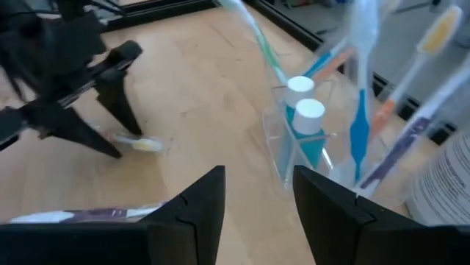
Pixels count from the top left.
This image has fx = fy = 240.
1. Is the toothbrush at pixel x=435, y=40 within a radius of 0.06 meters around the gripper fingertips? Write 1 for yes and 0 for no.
0
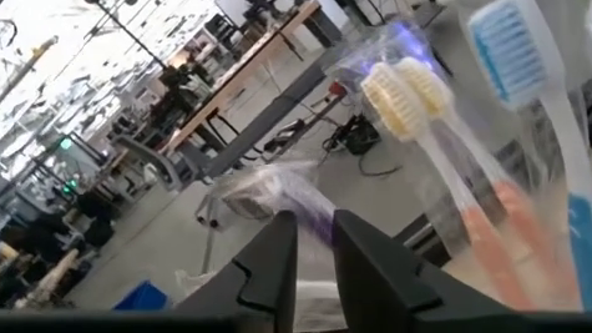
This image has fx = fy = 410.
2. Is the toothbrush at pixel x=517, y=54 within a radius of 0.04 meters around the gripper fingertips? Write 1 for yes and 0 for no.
0
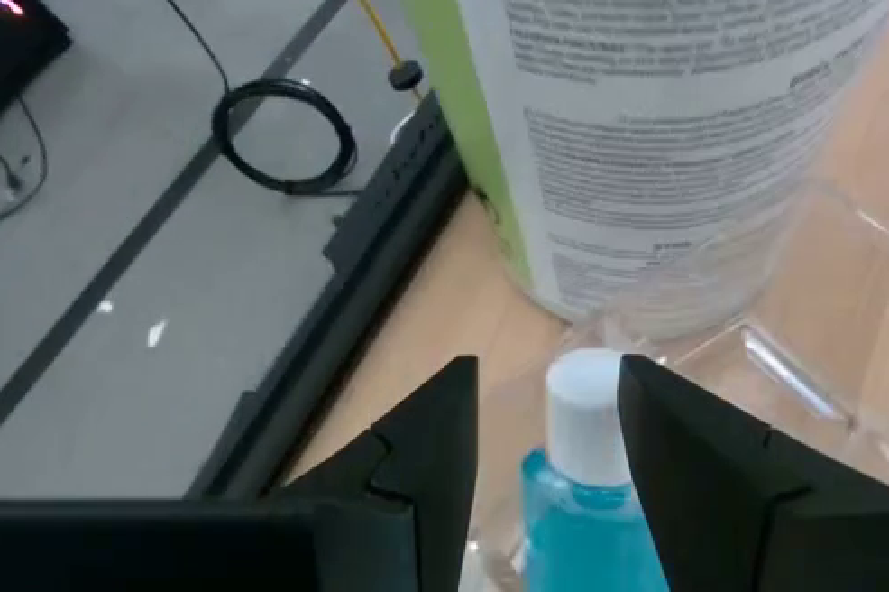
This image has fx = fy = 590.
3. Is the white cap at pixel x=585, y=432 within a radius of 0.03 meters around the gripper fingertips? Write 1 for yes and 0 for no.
1
